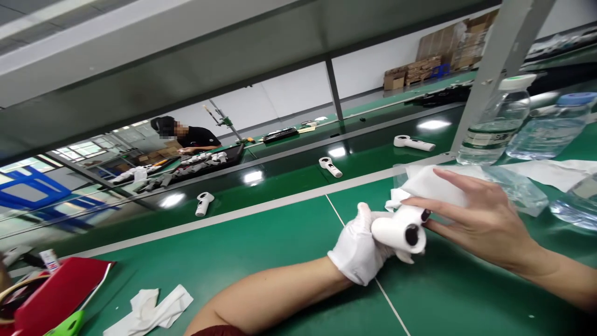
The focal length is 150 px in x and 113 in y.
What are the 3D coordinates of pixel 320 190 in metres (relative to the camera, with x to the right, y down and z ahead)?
(0.076, 0.084, 0.419)

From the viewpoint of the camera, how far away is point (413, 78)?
5051 millimetres

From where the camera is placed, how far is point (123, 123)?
847mm

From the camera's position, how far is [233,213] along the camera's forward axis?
0.418 meters

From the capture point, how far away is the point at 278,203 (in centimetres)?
40.9

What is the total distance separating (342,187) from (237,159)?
29.13 inches

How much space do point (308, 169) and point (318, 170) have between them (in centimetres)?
3.9

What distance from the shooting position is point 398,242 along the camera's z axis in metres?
0.163

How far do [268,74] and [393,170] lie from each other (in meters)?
0.923

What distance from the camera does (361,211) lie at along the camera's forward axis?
0.710ft

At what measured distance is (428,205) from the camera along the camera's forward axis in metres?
0.184

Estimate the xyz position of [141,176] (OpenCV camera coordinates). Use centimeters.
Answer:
(-132.8, 10.2, 127.1)

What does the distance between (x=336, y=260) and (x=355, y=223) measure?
62mm

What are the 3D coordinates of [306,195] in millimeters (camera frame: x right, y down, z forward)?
(36, 102, 417)

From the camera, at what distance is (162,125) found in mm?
1283

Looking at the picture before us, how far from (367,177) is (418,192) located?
224 mm

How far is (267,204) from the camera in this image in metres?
0.415
